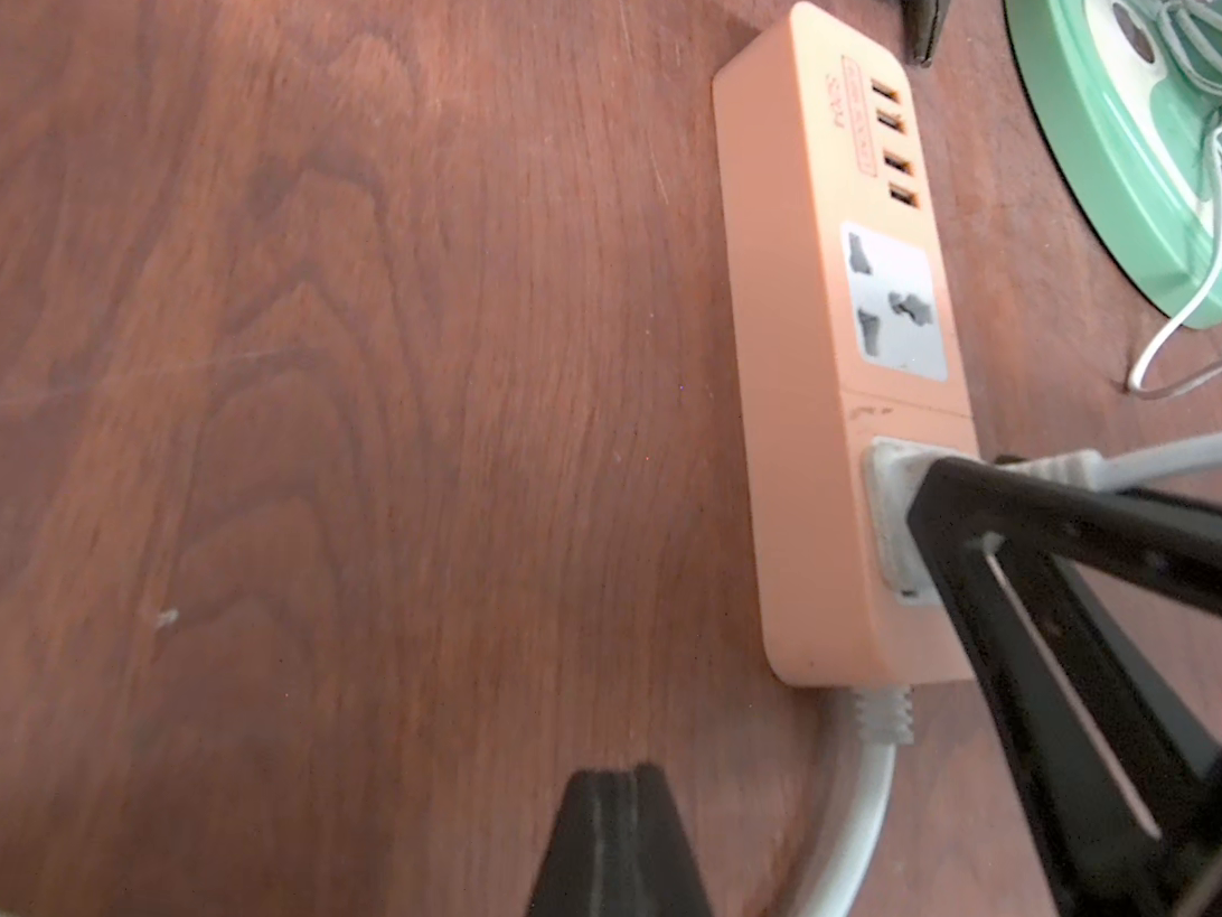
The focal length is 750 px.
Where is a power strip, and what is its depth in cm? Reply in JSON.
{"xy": [849, 359], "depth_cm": 16.3}
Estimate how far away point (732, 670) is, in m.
0.155
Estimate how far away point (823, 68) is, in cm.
18.9
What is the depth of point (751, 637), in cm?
16.1
